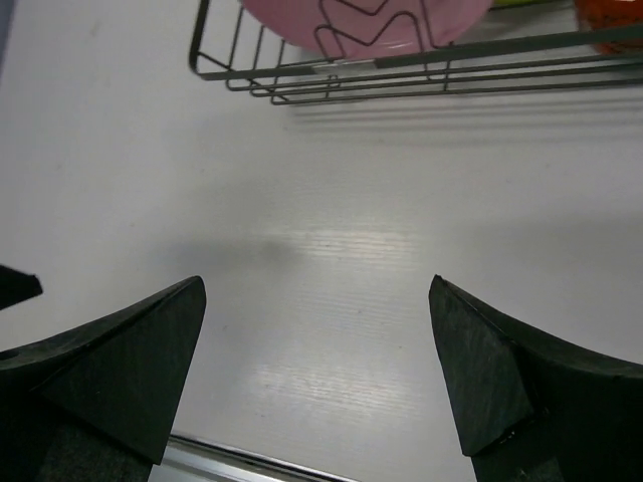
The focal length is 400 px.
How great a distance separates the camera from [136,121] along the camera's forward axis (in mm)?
509

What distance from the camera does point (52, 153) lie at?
0.577 meters

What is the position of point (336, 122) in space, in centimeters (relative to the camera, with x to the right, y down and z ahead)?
(0.7, -11.4, 38.3)

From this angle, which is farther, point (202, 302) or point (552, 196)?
point (552, 196)

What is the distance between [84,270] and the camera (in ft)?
1.648

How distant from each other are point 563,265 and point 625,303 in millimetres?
44

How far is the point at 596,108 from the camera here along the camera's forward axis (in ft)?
0.954

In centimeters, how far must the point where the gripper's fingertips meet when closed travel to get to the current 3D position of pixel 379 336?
19.8

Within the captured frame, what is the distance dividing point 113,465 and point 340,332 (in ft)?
0.868

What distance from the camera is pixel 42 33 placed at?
2.115ft

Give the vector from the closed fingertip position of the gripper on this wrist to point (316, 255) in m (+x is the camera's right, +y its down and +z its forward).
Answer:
(-0.006, -0.003, 0.218)

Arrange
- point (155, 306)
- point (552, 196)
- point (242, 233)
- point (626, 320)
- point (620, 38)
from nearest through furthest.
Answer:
point (155, 306)
point (620, 38)
point (626, 320)
point (552, 196)
point (242, 233)

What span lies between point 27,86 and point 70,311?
0.402 metres

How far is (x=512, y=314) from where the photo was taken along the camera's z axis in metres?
0.292

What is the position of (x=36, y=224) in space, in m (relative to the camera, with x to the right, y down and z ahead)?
(-0.423, -0.021, 0.564)

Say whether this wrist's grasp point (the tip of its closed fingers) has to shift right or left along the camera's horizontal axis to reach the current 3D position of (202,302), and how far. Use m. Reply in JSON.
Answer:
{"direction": "left", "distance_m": 0.043}

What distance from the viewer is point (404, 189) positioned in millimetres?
343

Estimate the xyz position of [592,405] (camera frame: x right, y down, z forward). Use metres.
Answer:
(0.038, 0.024, 0.056)

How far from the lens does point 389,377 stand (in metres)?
0.322

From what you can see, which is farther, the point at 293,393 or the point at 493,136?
the point at 293,393

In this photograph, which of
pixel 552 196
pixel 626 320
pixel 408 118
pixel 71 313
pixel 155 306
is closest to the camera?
pixel 155 306

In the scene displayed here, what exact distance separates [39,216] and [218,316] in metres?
0.363

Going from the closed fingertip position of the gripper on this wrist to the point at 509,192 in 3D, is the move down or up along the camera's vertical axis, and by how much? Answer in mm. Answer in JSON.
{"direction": "up", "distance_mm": 55}

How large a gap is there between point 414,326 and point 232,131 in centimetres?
28.5

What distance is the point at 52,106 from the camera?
597mm

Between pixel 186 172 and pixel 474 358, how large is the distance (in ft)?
1.382
